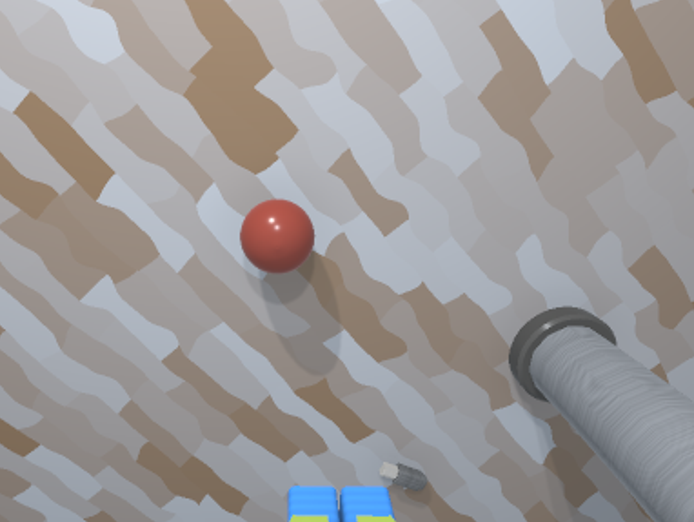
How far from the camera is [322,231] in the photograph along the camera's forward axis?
39.9 cm

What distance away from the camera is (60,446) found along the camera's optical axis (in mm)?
425

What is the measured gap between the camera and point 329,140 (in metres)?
0.38

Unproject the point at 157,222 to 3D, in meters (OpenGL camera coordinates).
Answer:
(-0.155, 0.030, -0.377)

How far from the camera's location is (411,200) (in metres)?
0.40

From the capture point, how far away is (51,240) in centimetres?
37.0

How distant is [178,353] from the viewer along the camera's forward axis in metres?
0.41

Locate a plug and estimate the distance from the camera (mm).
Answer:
[404,475], 468 mm

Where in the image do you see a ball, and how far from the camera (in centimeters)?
(277, 237), 33.8 centimeters

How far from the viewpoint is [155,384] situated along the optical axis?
1.375ft

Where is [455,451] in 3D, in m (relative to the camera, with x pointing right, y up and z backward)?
(0.106, -0.192, -0.485)

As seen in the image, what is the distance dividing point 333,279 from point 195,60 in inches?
7.78

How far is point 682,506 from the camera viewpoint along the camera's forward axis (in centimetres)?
26.6
